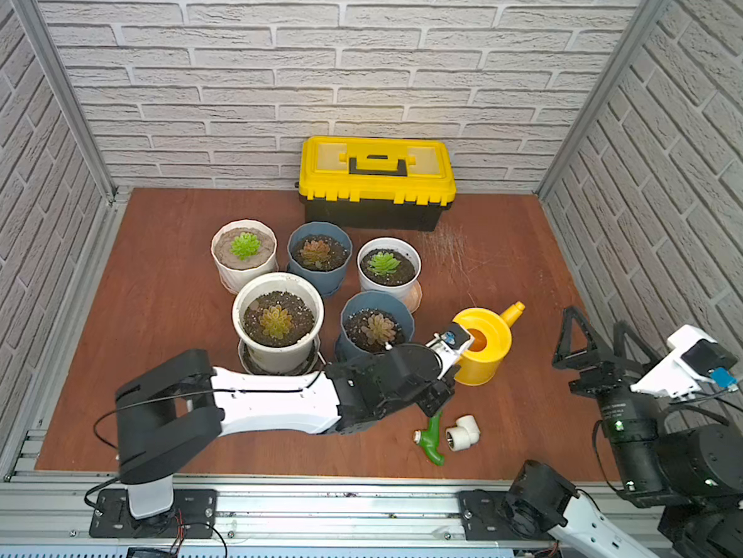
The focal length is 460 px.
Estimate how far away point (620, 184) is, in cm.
97.4
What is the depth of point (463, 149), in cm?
115.4
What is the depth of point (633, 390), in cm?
51.1
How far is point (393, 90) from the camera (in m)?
1.035
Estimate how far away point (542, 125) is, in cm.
110.3
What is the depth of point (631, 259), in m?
0.935
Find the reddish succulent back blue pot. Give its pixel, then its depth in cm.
(315, 252), 96.4 cm
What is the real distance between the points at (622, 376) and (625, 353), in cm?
12.4
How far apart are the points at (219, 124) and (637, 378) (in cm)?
93.2
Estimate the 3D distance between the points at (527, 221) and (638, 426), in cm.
78.6
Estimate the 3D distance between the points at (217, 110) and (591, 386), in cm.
90.3
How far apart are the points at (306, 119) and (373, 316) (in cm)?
50.3
